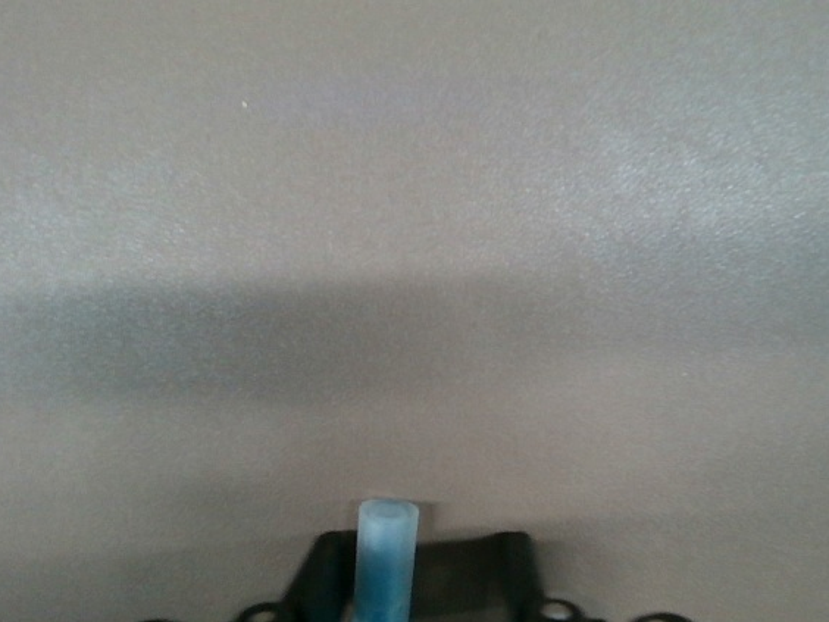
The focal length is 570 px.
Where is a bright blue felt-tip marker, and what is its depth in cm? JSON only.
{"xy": [385, 521], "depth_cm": 14.0}
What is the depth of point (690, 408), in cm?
14.7
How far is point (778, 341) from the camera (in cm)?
14.4
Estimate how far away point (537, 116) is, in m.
0.137
